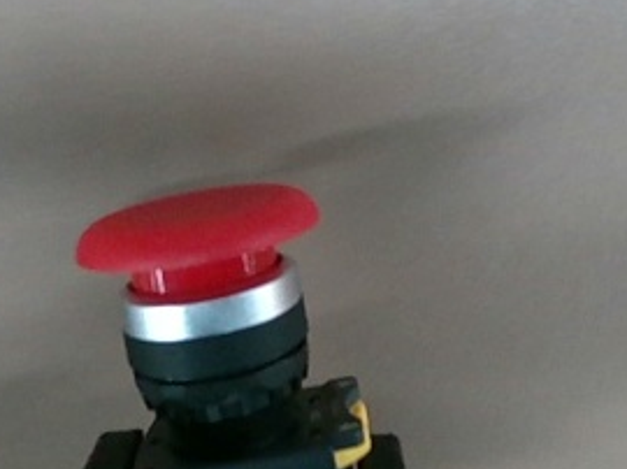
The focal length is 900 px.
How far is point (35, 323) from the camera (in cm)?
19.8
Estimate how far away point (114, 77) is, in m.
0.188
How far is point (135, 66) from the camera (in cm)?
18.7
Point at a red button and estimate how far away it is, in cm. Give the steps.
Pixel: (205, 242)
Edge pixels: (86, 268), (316, 222)
Apparent size = √((316 − 86)² + (268 − 222)²) = 235 px
Real size ≈ 3.8 cm
Depth = focal length × real size ÷ apparent size = 900 × 3.8 ÷ 235 = 14.6 cm
